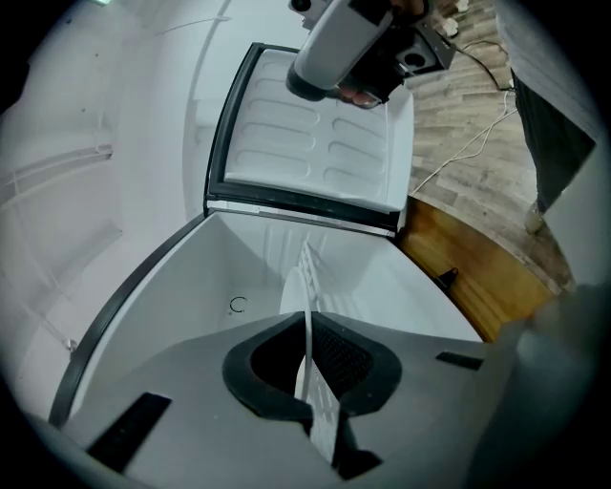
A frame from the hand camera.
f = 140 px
Q: Estimate the camera's range to the spot at (429, 164). Roughly is fine.
A: Approx. 1000 millimetres.
Q: Camera distance of the spot at (200, 151)? Roughly is fine.
A: Approx. 1731 millimetres.
Q: What distance separates the fridge at pixel (221, 278) from the camera? Roughly is fine.
A: Approx. 306 millimetres.
Q: What depth does the camera see the spot at (225, 325) at? Roughly is fine.
A: Approx. 289 millimetres.
